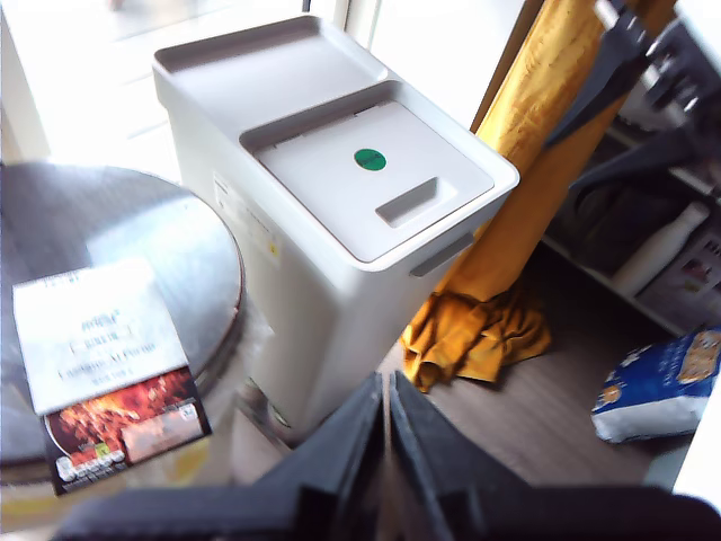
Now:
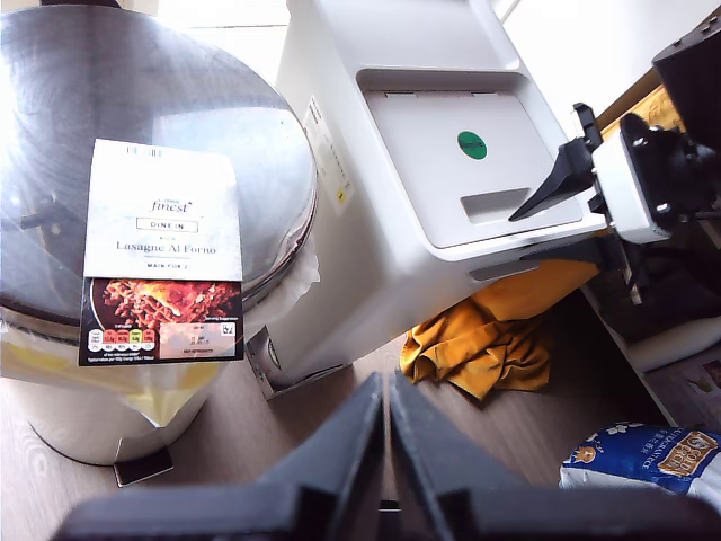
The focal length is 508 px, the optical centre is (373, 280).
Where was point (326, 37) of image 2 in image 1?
[201, 116]
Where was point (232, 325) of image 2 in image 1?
[190, 406]
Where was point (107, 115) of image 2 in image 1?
[19, 262]
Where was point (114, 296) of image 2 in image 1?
[70, 421]
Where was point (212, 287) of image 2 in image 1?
[161, 380]
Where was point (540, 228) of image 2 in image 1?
[459, 208]
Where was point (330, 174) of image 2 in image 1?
[256, 233]
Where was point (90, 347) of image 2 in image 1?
[62, 476]
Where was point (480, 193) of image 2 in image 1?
[393, 198]
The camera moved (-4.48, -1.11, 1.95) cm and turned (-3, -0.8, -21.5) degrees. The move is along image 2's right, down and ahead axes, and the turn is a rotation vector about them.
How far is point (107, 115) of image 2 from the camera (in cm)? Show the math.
Same point in image 1: (19, 262)
Lens distortion: small
Corrected for the turn = (19, 262) rotated by (3, 0.8, 21.5) degrees = (62, 109)
Parallax in x = 62 - 107 = -45 px
Pixels from centre = 62 - 373 = -311 px
Depth = (focal length × move right - pixels from centre × move ahead) / parallax = (508 × (-4.48) - (-311) × 1.95) / (-45) = (-2275.84 - (-606.45)) / (-45) = -1669.39 / (-45) = 37.1 cm
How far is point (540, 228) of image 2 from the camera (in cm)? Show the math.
Same point in image 1: (459, 208)
Lens distortion: small
Corrected for the turn = (459, 208) rotated by (3, 0.8, 21.5) degrees = (492, 219)
Parallax in x = 492 - 540 = -48 px
Pixels from centre = 492 - 373 = 119 px
Depth = (focal length × move right - pixels from centre × move ahead) / parallax = (508 × (-4.48) - 119 × 1.95) / (-48) = (-2275.84 - 232.05) / (-48) = -2507.89 / (-48) = 52.2 cm
